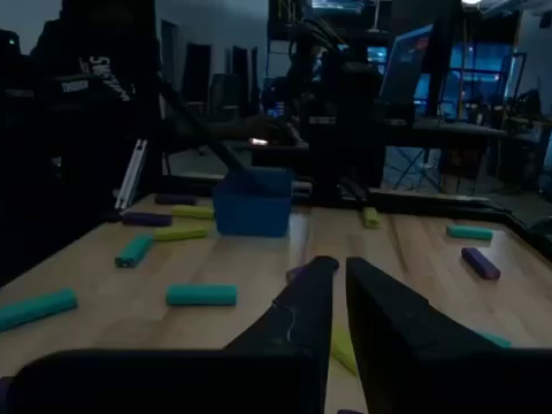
Find the real distance, not the image one, between pixel (267, 285) and the teal bin at (255, 207). I need it in centimetres. Format: JSON
Answer:
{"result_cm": 15.8}
Find the real distance, not the image one, between pixel (35, 334) and pixel (397, 127). I need it in centimetres. Format: JSON
Answer:
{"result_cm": 53.9}
Find the real distance, not the image one, between pixel (478, 281) and pixel (239, 273). I need it in centimetres. Format: JSON
Answer:
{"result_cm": 32.3}
